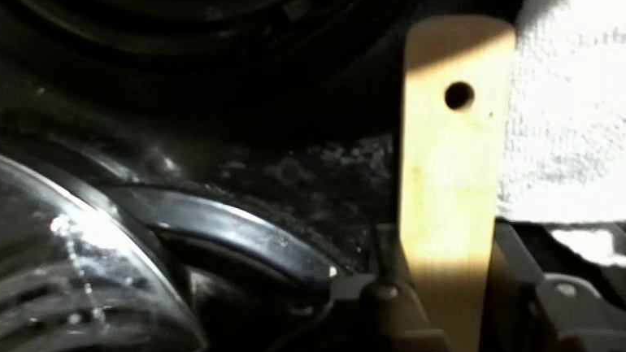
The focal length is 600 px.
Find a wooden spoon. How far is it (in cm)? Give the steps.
Location: (454, 175)
Edge pixels: (398, 189), (497, 201)
Size in pixels = √((497 - 398)² + (201 - 189)²) = 100 px
Physical size ≈ 2.5 cm
Depth = focal length × physical size / size in pixels = 600 × 2.5 / 100 = 15.0 cm
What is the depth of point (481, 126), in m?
0.145
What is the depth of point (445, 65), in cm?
14.1
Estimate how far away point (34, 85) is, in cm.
19.9
